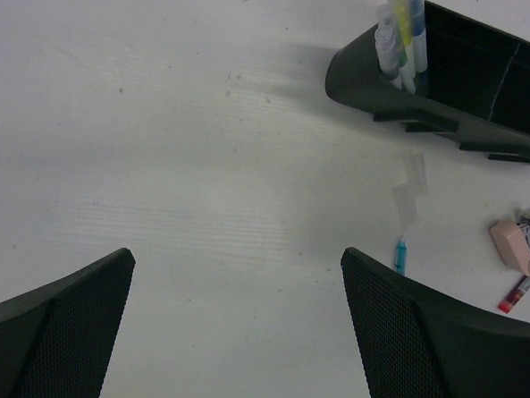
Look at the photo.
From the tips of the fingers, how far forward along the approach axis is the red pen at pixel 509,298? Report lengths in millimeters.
97
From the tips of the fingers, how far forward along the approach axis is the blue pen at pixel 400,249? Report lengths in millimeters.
119
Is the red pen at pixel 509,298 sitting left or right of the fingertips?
right
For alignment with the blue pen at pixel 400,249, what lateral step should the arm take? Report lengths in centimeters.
right 15.3
